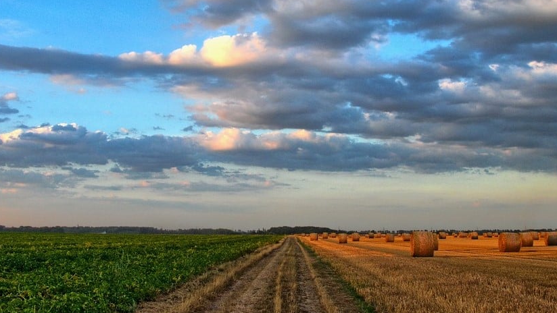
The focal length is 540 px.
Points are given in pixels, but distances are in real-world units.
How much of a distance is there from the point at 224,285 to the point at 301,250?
34.8 meters

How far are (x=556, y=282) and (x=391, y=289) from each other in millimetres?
6450

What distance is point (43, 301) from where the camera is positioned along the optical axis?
14010 mm

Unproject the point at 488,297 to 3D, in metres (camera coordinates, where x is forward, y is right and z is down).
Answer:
(15.72, 6.16, 4.15)

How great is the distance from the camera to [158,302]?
54.8ft

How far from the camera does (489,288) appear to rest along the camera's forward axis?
707 inches

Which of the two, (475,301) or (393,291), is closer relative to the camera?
(475,301)

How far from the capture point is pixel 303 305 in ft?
52.3

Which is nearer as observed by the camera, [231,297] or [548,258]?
[231,297]

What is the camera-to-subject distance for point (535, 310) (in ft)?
43.1

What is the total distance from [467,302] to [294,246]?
185 ft

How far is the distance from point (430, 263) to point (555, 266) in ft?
21.0

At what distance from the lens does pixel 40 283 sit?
60.0 feet

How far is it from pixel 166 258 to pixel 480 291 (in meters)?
22.3

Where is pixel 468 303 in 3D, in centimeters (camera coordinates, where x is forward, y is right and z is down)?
(1423, 504, 393)

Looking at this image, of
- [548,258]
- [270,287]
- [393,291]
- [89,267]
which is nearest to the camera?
[393,291]

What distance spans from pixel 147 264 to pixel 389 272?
12793 mm

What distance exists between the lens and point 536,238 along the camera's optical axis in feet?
213

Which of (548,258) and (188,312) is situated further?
(548,258)

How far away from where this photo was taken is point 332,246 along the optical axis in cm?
6245

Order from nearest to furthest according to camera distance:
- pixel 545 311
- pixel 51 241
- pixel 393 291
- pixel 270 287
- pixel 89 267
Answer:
pixel 545 311 < pixel 393 291 < pixel 270 287 < pixel 89 267 < pixel 51 241

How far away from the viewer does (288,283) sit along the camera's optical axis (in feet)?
71.6

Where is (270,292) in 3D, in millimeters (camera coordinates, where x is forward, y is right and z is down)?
(18996, -276, 4849)
